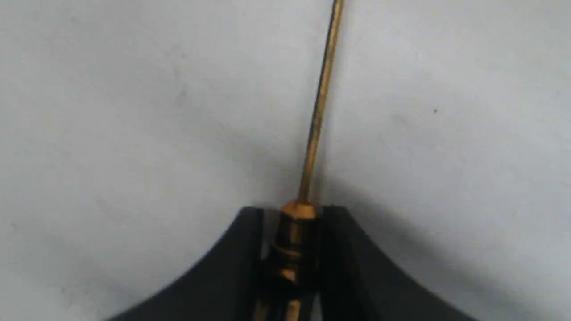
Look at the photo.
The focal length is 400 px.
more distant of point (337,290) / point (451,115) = Point (451,115).
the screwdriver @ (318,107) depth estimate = 4.3 inches.
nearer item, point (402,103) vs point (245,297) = Point (245,297).
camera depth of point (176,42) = 4.8 inches.
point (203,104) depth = 4.8 inches.
